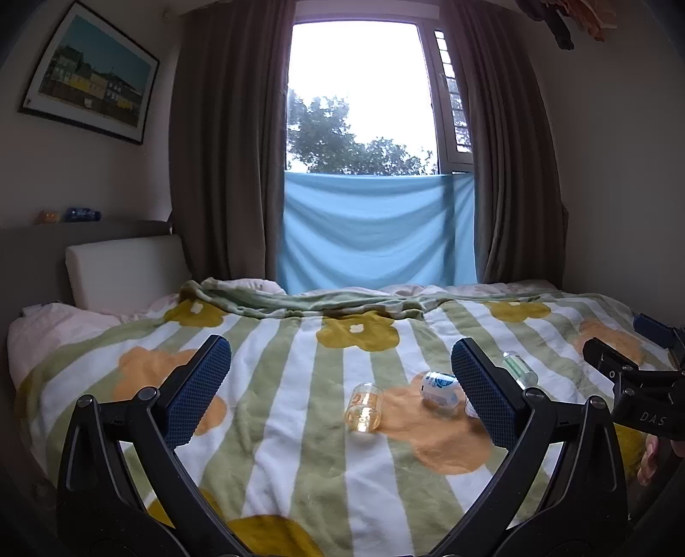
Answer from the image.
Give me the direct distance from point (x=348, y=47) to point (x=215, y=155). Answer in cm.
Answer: 104.8 cm
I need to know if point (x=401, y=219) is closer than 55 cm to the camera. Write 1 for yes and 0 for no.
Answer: 0
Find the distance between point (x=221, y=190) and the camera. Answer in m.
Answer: Roughly 1.101 m.
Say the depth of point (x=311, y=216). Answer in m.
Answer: Close to 1.332 m.
